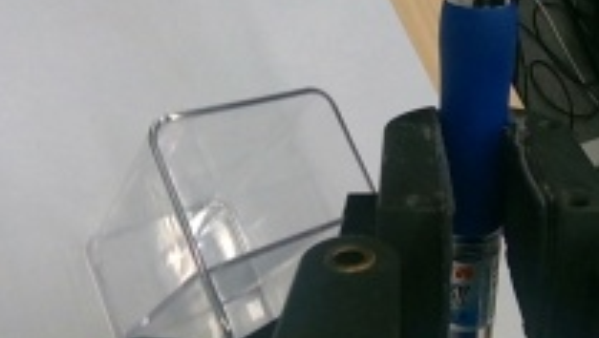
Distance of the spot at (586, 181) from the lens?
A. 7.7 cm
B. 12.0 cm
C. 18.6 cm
A
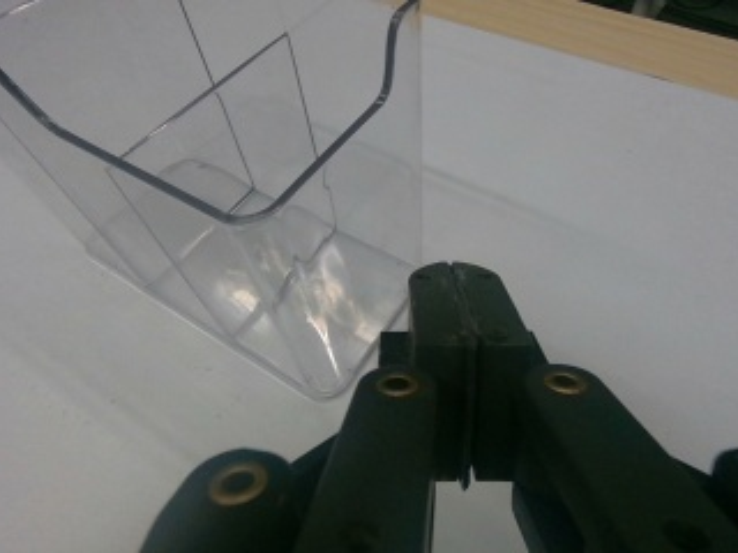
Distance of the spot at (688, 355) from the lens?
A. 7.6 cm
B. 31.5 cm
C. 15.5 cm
C
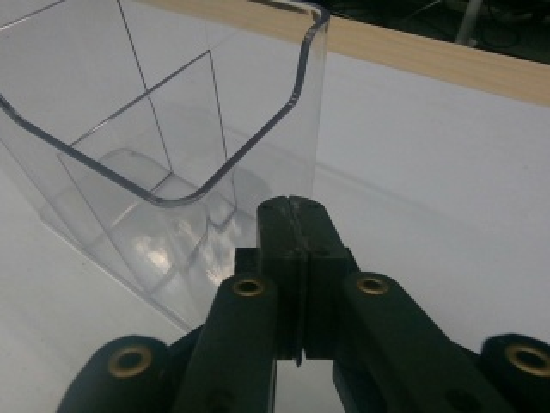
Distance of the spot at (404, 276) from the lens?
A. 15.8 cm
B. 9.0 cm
A
